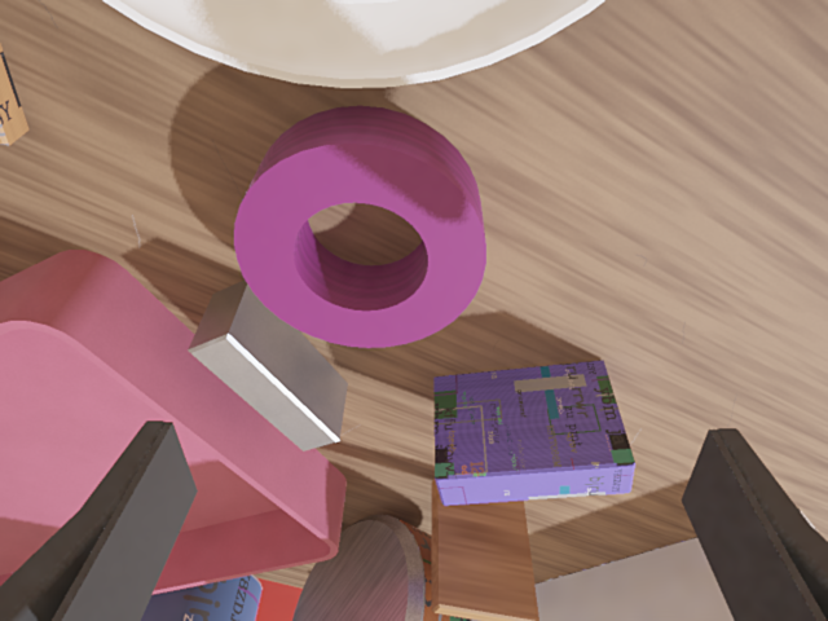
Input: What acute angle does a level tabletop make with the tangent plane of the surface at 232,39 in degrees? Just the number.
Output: 46
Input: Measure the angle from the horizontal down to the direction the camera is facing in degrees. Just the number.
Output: 47
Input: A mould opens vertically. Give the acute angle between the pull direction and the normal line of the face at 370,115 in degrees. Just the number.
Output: 90
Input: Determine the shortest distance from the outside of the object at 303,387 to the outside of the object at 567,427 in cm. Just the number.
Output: 3.0
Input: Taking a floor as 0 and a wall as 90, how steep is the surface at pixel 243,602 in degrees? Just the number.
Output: 90
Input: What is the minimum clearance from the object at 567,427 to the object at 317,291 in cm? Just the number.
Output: 3.6
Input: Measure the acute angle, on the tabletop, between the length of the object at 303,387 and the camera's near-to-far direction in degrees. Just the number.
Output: 29
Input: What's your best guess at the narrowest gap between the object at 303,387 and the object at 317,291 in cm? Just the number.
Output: 1.1
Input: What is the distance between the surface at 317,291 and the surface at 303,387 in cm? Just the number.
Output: 3.8
